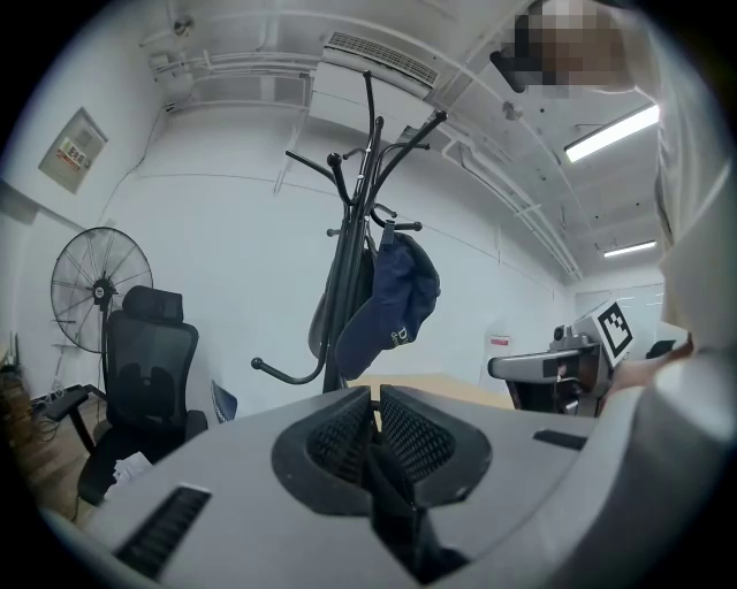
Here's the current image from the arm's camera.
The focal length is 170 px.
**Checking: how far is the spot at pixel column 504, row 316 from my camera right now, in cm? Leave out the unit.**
186.4

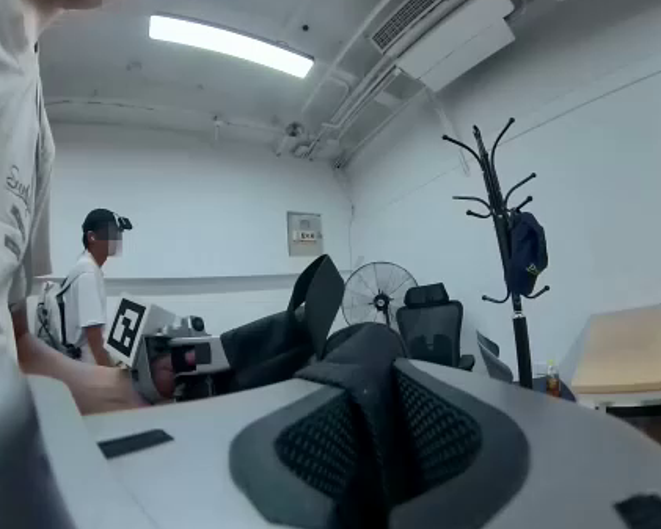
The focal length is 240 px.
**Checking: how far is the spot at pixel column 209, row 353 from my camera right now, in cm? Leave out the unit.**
20.6

